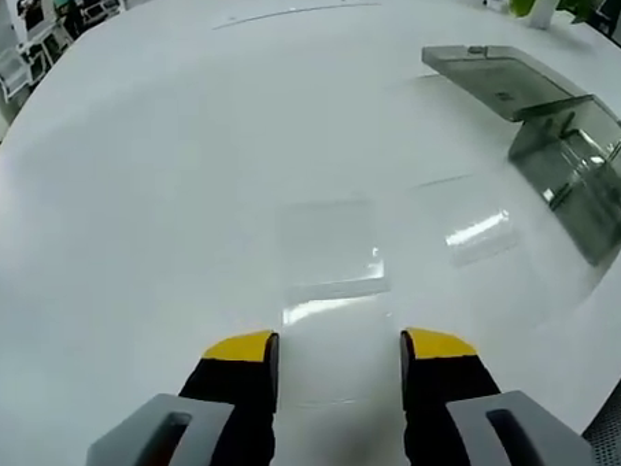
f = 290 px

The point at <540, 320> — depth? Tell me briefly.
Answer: About 12.0 centimeters from the camera.
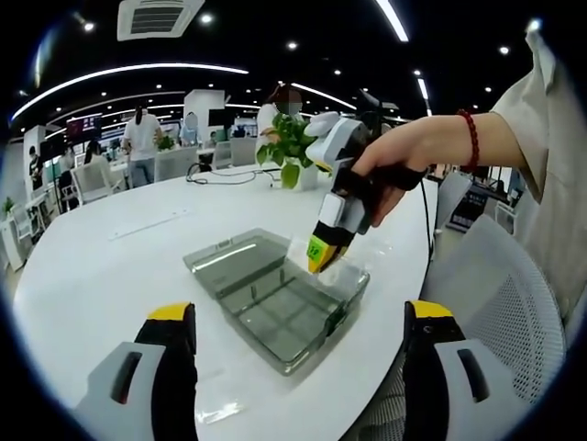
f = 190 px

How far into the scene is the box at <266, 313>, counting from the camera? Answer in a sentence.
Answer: I'd estimate 22.7 centimeters.
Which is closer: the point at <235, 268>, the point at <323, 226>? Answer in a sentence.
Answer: The point at <323, 226> is closer to the camera.
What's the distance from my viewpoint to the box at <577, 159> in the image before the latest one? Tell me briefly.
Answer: Estimated at 17.5 centimeters.
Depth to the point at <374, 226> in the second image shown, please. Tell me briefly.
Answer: Approximately 22.2 centimeters.
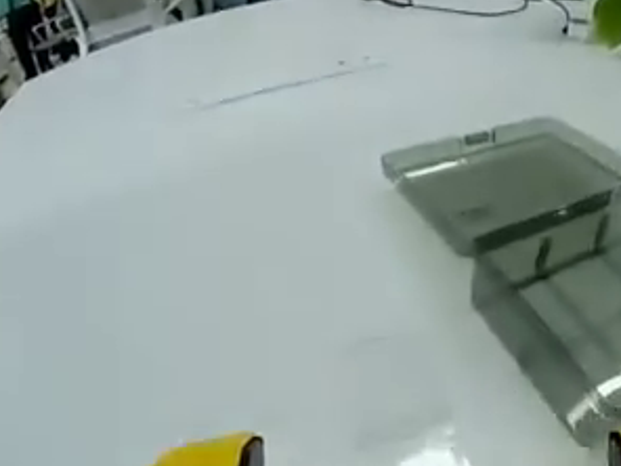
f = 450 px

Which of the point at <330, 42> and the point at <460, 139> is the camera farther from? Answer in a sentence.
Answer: The point at <330, 42> is deeper.
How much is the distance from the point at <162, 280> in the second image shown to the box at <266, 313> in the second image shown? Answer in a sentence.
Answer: It's about 18.5 centimeters.
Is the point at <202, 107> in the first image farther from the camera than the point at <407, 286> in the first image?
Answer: yes
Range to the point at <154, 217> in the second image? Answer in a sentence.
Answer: It's roughly 46.1 centimeters from the lens.
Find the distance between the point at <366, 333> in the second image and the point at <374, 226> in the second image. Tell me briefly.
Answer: Around 13.6 centimeters, point to point.
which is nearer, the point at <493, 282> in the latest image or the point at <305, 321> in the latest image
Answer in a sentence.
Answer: The closer one is the point at <493, 282> in the latest image.
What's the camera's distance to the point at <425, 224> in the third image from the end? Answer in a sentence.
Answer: I'd say 15.6 centimeters.
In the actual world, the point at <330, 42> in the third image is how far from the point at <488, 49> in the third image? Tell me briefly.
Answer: approx 23.7 centimeters
